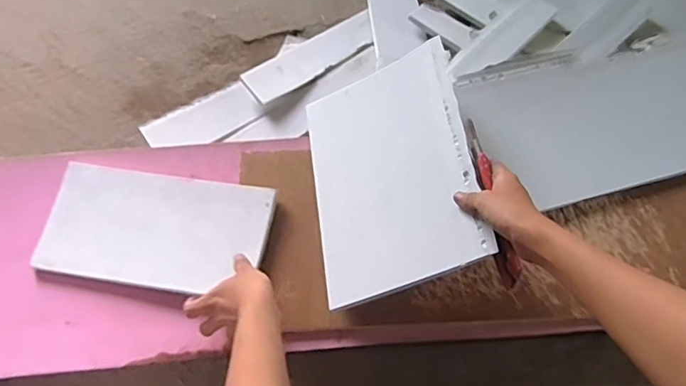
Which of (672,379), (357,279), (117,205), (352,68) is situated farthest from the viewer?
(352,68)

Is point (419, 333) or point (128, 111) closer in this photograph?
point (419, 333)

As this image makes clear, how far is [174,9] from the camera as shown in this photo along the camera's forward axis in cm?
90.0

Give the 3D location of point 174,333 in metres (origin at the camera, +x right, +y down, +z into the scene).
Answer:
(-0.185, 0.157, 0.641)

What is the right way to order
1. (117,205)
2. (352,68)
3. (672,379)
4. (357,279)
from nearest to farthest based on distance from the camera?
(672,379) → (357,279) → (117,205) → (352,68)

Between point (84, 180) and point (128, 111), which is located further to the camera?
point (128, 111)

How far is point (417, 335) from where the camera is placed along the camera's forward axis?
623 mm

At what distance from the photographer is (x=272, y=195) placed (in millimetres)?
660

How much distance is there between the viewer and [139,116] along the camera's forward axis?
32.52 inches

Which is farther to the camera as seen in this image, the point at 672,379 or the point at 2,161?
the point at 2,161

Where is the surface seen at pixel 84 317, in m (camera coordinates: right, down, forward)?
(-0.290, 0.141, 0.663)

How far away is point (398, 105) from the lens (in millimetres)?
639

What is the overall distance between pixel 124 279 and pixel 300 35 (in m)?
0.429

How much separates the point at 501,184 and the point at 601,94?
314mm

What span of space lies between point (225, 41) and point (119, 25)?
0.175m

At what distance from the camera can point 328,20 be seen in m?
0.851

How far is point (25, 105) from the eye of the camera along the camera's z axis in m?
0.846

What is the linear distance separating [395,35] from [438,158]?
0.276 meters

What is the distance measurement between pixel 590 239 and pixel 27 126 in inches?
30.78

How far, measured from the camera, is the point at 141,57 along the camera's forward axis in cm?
86.3

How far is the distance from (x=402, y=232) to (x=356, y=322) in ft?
0.380

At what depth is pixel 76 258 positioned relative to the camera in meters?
0.683

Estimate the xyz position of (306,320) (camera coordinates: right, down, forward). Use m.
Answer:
(-0.039, 0.140, 0.616)
